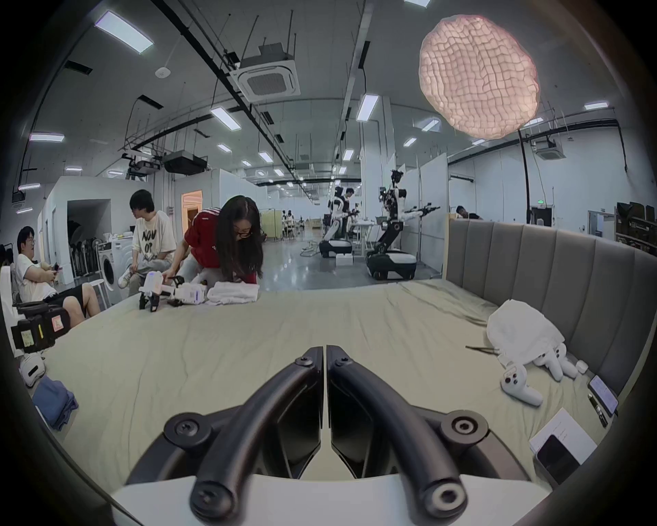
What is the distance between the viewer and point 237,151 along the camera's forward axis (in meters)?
6.195

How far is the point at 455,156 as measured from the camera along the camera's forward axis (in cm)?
607.6

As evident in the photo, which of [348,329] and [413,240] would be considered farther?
[413,240]

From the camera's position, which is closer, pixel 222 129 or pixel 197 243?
pixel 197 243

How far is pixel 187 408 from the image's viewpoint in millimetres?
254

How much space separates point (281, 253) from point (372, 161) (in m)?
3.870

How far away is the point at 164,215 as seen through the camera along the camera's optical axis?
1.297 meters

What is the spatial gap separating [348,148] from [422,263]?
510.7 cm

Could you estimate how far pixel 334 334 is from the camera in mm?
571

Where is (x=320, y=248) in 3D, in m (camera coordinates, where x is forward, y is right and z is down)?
(4.122, -0.171, -0.317)

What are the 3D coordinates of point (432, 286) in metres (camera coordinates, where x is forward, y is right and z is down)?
(0.905, 0.531, 0.115)

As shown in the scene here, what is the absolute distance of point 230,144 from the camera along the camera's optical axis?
5830 mm

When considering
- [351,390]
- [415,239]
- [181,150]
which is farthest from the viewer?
[181,150]

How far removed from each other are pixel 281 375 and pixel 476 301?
89.2 centimetres

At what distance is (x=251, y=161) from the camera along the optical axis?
6618 mm

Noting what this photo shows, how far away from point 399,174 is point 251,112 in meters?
3.907

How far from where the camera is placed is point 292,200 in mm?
7065

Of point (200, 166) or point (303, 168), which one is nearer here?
point (200, 166)

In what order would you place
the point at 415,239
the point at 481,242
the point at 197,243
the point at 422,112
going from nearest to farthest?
1. the point at 481,242
2. the point at 197,243
3. the point at 415,239
4. the point at 422,112

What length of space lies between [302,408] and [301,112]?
7.309m

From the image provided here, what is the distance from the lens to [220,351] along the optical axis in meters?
0.463

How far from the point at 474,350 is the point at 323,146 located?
321.05 inches

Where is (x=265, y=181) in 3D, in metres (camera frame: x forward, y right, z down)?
(7.130, -2.542, -3.313)
